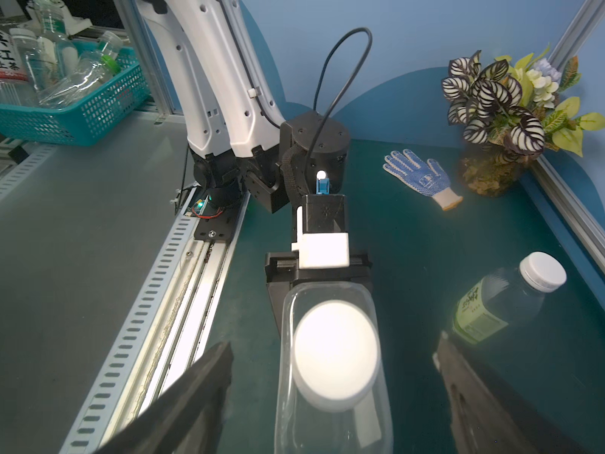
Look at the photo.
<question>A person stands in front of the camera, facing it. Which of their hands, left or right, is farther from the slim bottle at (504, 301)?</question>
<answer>Right</answer>
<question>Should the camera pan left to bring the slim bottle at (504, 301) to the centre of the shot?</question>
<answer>No</answer>
